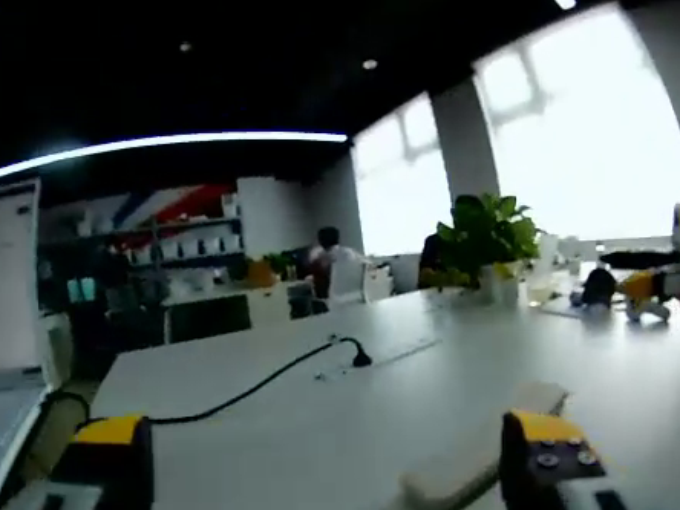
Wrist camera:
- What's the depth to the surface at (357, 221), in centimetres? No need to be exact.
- 439 centimetres
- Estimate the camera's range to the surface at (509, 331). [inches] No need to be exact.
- 26 inches
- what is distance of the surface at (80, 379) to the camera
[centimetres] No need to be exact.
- 241 centimetres
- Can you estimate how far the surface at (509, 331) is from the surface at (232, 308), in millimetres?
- 2711 millimetres
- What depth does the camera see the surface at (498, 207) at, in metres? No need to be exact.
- 0.98 metres
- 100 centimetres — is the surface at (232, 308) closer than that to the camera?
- no
